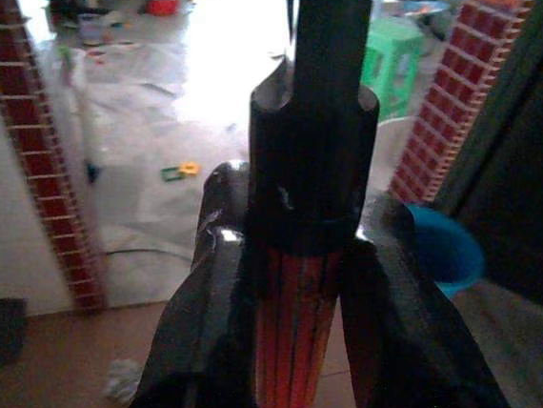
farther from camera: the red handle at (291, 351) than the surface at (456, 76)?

No

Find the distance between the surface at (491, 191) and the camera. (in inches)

40 in, roughly.

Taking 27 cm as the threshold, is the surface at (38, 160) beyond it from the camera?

Yes

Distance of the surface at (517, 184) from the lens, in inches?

The depth is 39 in.

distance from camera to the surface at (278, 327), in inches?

That's 4 in.

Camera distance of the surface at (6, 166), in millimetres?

Somewhere near 655 mm.

